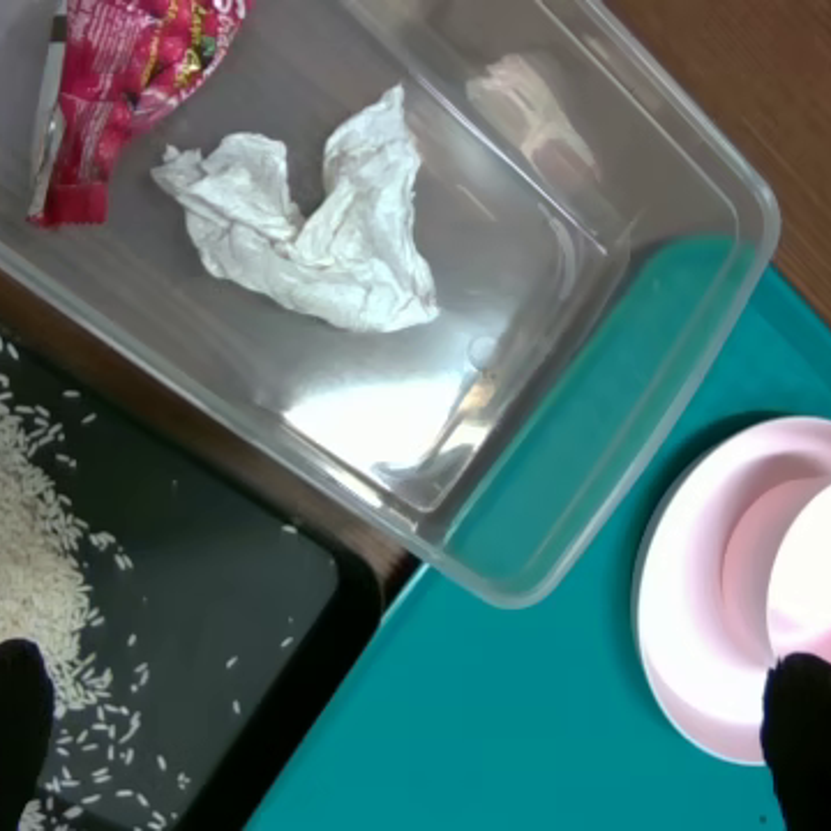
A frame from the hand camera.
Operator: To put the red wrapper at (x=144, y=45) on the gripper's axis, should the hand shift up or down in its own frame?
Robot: Up
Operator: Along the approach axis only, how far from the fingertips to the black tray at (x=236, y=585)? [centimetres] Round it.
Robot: 19 centimetres
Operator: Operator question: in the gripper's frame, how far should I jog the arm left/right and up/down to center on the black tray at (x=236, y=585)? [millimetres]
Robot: Left by 77 millimetres, down by 138 millimetres
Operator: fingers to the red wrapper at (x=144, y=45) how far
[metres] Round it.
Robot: 0.27 metres
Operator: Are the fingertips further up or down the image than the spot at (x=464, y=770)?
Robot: Up
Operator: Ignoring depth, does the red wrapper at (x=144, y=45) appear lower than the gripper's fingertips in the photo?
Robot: No
